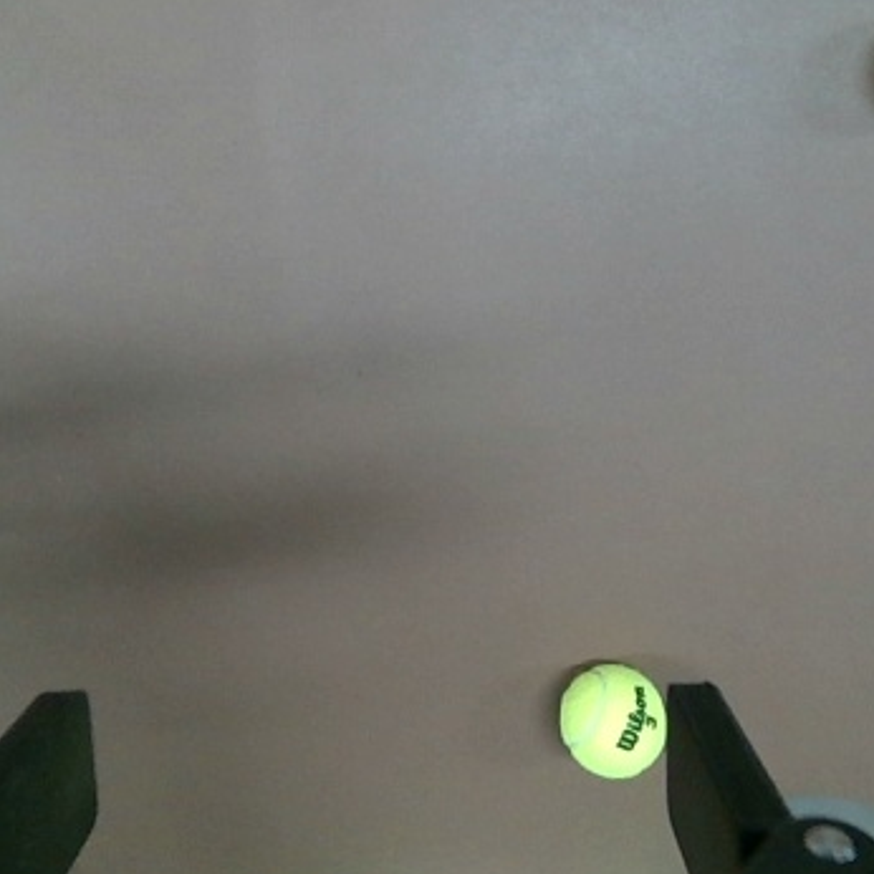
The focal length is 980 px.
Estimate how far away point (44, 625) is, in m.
0.66
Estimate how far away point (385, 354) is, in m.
0.63
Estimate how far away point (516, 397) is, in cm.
63.0
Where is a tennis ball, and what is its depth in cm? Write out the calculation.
Location: (615, 718)
Opposite edges: (612, 663), (612, 779)
Apparent span = 779 - 663 = 116 px
True span ≈ 6.9 cm
Distance = focal length * true span / apparent span = 980 * 6.9 / 116 = 58.3 cm
